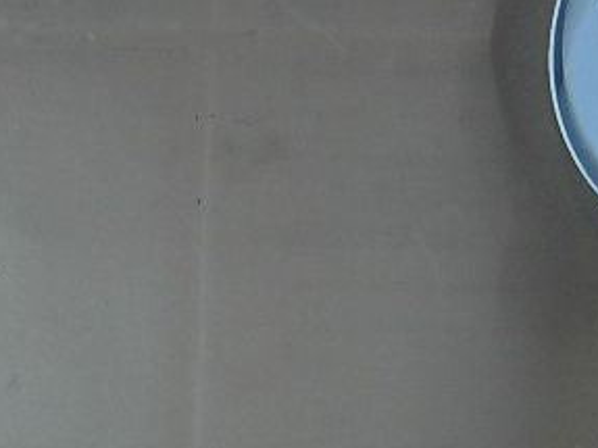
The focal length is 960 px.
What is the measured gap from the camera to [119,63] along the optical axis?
16.88 inches

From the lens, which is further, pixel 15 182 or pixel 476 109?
pixel 476 109

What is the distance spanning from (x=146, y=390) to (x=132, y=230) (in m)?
0.076

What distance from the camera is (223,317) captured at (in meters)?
0.445

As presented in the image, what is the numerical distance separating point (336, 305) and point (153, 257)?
8.8 centimetres

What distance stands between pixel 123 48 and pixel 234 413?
0.176 m

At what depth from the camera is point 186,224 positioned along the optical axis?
17.28 inches

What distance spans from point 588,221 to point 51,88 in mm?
254

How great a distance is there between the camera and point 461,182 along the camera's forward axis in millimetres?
457

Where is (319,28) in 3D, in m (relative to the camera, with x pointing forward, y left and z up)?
(0.441, -0.009, 0.088)

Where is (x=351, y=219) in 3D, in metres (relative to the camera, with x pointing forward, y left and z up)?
(0.450, -0.023, 0.002)

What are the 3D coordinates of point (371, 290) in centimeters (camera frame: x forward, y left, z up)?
(45.5, -3.3, -3.1)

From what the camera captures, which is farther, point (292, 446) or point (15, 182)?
point (292, 446)

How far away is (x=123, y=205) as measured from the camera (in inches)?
17.09

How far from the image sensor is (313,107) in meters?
0.444

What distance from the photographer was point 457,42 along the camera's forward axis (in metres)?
0.451

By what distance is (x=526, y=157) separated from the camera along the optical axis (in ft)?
1.510

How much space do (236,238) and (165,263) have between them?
0.035 meters

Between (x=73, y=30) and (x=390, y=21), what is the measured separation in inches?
5.60

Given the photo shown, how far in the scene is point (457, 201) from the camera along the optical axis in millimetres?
457
